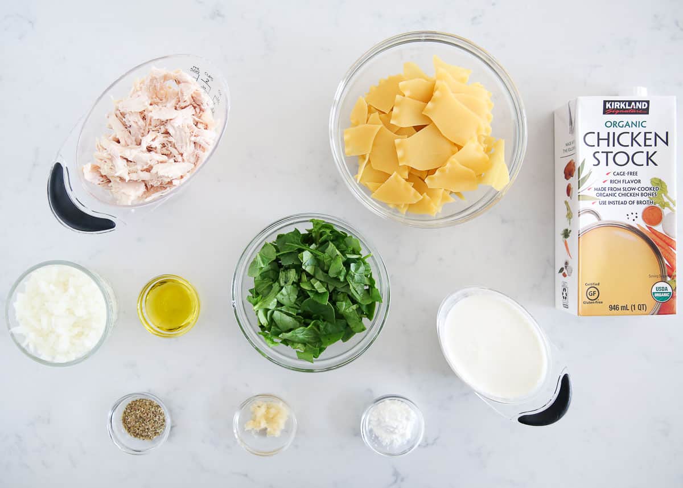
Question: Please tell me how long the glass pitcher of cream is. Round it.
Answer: 0.14 m.

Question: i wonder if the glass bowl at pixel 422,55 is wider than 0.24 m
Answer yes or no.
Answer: No.

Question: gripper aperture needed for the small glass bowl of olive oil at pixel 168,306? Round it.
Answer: 0.06 m.

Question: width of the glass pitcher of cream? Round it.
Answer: 0.08 m.

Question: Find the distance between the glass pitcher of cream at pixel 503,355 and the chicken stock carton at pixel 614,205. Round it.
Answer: 0.16 m.

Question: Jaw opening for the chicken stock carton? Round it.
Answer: 0.10 m.

